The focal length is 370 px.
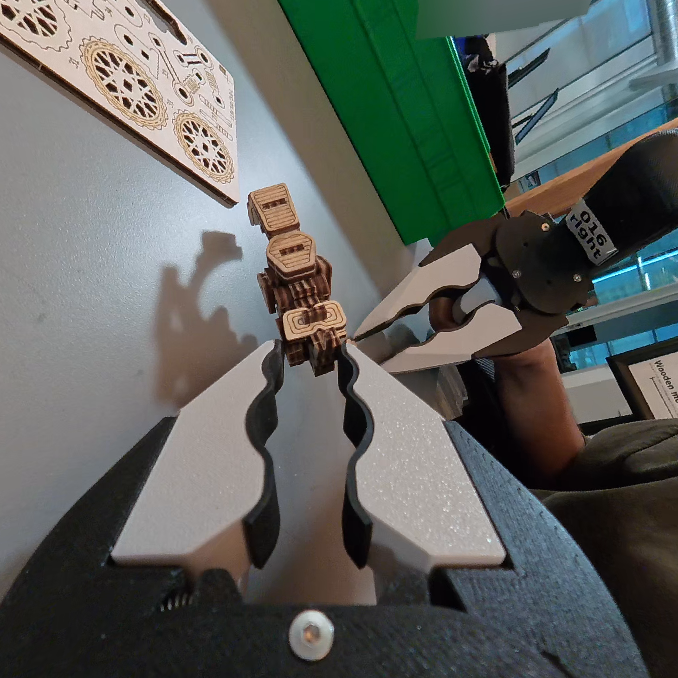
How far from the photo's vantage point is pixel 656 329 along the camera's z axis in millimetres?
4392

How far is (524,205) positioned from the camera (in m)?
2.58

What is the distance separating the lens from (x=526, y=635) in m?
0.05

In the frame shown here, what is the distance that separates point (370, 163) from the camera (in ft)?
1.29

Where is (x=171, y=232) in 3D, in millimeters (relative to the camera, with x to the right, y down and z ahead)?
(-67, -40, 150)

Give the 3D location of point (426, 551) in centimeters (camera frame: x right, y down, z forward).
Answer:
(1.5, 3.7, 6.2)

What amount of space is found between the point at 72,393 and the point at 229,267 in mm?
91

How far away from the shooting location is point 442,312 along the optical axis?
31.1 centimetres

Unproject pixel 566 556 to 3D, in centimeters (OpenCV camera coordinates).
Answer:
(3.9, 3.8, 6.2)

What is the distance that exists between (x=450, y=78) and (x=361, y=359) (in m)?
0.31

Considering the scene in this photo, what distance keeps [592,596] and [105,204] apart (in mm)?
163

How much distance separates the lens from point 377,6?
323 millimetres

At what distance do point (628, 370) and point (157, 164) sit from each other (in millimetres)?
798

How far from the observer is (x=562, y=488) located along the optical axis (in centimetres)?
38.1

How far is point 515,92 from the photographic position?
214.99 inches

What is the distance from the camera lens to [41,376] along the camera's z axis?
0.09 meters
